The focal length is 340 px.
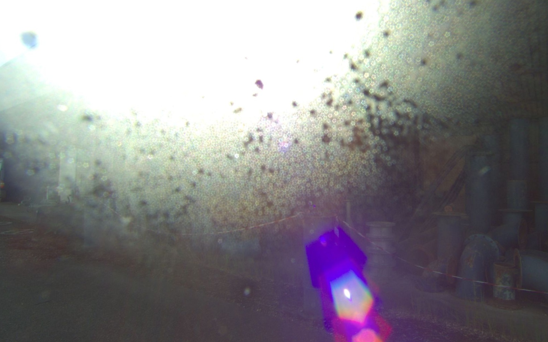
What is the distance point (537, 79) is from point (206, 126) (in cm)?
1652

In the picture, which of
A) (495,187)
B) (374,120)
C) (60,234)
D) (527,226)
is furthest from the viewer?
(374,120)

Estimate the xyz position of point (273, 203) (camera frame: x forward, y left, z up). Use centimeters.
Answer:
(727, 1, -66)

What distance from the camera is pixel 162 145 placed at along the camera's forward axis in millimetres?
11497

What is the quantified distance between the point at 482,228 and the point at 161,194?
7025mm

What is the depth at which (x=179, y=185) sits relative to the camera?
9.27 meters

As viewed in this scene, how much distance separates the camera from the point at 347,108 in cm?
1561

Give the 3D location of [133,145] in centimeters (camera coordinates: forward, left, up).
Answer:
(1176, 466, 82)

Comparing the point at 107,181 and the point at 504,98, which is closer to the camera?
the point at 107,181

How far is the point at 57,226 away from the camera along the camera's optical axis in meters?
8.01

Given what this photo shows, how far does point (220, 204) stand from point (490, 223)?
4730 mm

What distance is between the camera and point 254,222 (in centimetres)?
721

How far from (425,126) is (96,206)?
15.4 m

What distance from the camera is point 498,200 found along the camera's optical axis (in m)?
6.14

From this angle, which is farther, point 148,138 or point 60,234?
point 148,138

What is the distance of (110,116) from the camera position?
30.1 feet

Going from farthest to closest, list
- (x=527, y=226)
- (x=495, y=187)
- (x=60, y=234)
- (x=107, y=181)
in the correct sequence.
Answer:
(x=107, y=181), (x=60, y=234), (x=495, y=187), (x=527, y=226)

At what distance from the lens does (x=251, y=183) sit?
1131 centimetres

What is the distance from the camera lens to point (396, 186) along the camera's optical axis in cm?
1633

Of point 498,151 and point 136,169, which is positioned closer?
point 498,151

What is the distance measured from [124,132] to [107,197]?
13.4ft

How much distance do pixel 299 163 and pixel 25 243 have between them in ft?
40.9

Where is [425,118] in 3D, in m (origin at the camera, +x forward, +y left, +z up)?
(15.88, -7.24, 2.43)
